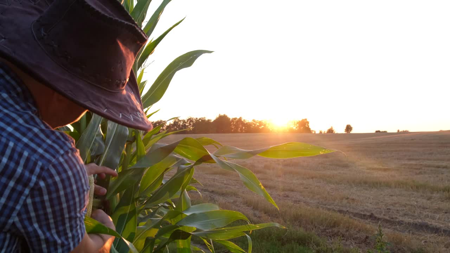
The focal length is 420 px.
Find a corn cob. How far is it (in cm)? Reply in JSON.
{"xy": [90, 196], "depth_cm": 103.4}
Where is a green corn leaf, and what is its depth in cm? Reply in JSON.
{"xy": [273, 151], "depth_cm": 130.0}
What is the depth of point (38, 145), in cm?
73.7
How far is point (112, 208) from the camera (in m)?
1.311
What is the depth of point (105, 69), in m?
0.844
